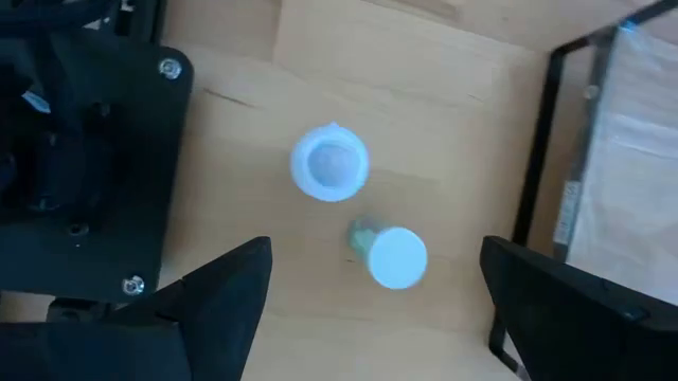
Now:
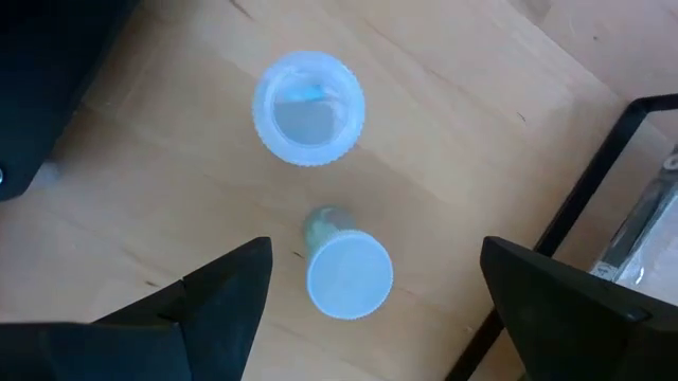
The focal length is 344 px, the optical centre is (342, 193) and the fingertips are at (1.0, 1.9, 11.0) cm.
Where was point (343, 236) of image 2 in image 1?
[385, 235]
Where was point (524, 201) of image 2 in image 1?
[500, 159]
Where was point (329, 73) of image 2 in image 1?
[338, 138]
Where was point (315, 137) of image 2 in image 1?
[342, 178]
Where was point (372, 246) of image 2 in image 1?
[405, 234]
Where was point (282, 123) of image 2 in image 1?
[318, 177]
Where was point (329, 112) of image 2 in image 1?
[347, 160]
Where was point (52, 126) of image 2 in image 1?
[155, 240]
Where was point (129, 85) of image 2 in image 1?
[186, 187]
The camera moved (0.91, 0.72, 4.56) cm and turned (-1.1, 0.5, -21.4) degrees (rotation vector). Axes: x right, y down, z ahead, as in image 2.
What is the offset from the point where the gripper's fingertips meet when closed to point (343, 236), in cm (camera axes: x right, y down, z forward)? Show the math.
Match in image 1: (385, 235)
Lens distortion: small
Corrected for the turn = (385, 235) rotated by (1.1, -0.5, 21.4) degrees = (365, 241)
Disparity in x = 365 - 343 = 22 px
Pixels from centre = 365 - 342 = 23 px
Depth = (focal length * move right - pixels from centre * move ahead) / disparity = (344 * 0.91 - 23 * 4.56) / 22 = (313.04 - 104.88) / 22 = 208.16 / 22 = 9.5 cm
Right of the camera = (x - centre x) * depth / focal length = (343 - 342) * 9.5 / 344 = 0.0 cm
Down from the camera = (y - centre y) * depth / focal length = (236 - 193) * 9.5 / 344 = 1.2 cm
Offset = (right, down, depth) - fingertips = (0.0, 1.2, 9.5) - (1.0, 1.9, 11.0) = (-1.0, -0.7, -1.5) cm
Between the fingers? maybe
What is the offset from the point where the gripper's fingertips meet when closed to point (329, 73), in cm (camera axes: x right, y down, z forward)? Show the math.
Match in image 1: (338, 138)
Lens distortion: small
Corrected for the turn = (338, 138) rotated by (1.1, -0.5, 21.4) degrees = (357, 133)
Disparity in y = 133 - 73 = 60 px
Pixels from centre = 133 - 193 = -60 px
Depth = (focal length * move down - pixels from centre * move ahead) / disparity = (344 * 0.72 - (-60) * 4.56) / 60 = (247.68 - (-273.6)) / 60 = 521.28 / 60 = 8.7 cm
Right of the camera = (x - centre x) * depth / focal length = (329 - 342) * 8.7 / 344 = -0.3 cm
Down from the camera = (y - centre y) * depth / focal length = (73 - 193) * 8.7 / 344 = -3.0 cm
Offset = (right, down, depth) - fingertips = (-0.3, -3.0, 8.7) - (1.0, 1.9, 11.0) = (-1.3, -4.9, -2.3) cm
Between the fingers? no
